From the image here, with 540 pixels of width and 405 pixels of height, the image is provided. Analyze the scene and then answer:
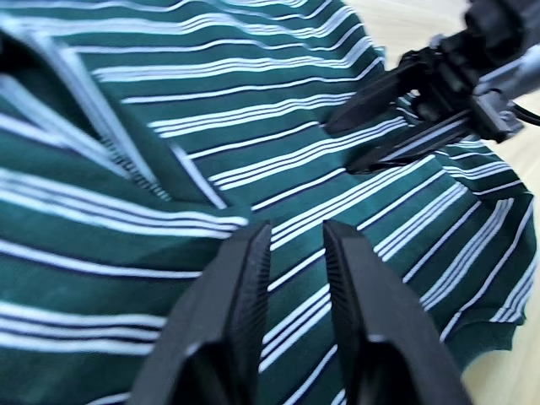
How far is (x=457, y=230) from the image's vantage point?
193 mm

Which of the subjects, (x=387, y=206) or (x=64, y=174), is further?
(x=387, y=206)

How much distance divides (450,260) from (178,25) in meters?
0.24

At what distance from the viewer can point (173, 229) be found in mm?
112

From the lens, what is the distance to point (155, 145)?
122 mm

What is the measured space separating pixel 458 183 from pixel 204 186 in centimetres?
21.8

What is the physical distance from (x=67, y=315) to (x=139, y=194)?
0.05 metres

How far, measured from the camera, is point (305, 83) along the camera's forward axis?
0.20 metres

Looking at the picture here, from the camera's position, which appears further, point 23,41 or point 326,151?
point 326,151

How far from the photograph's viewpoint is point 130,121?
0.391ft

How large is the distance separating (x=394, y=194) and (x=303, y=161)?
7.5 centimetres

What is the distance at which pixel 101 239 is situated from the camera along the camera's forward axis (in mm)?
98

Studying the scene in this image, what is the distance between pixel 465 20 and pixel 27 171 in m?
0.25

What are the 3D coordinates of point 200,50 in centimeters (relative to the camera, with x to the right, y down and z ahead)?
(-4.9, -10.6, 16.3)

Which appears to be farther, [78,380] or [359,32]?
[359,32]

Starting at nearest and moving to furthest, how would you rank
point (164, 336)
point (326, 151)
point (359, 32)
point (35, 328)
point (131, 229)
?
point (164, 336) → point (35, 328) → point (131, 229) → point (326, 151) → point (359, 32)

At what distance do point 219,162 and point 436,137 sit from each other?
0.476 ft

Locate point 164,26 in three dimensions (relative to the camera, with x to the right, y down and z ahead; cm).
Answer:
(-7.0, -11.7, 15.8)

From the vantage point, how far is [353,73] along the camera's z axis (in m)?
0.24

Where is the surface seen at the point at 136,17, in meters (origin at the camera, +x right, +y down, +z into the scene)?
(-0.084, -0.119, 0.152)

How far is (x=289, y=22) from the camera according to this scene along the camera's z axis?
0.756 ft

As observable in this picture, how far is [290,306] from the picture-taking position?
12.0 centimetres

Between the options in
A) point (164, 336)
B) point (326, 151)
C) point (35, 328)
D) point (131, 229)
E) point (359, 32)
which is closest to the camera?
point (164, 336)
